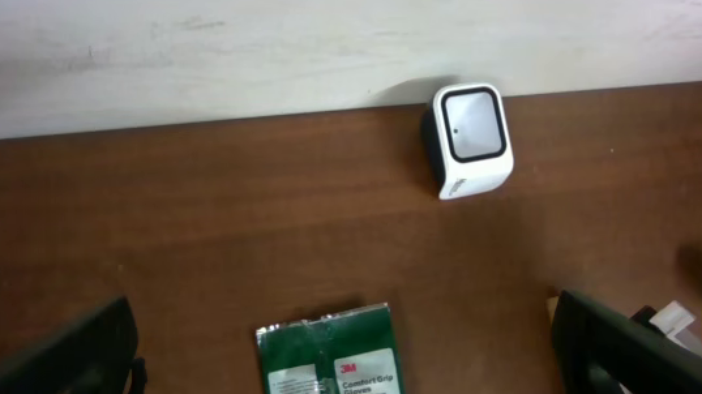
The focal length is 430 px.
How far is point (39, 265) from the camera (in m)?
0.450
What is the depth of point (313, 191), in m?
0.523
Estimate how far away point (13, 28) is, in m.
0.354
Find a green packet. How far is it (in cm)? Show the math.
Location: (329, 355)
Edges: (262, 373), (397, 351)
Size in the image = √((397 - 262)² + (373 - 351)²) = 137 px
Real size ≈ 14.1 cm
Distance = focal length · real size / size in the image = 430 · 14.1 / 137 = 44.3 cm
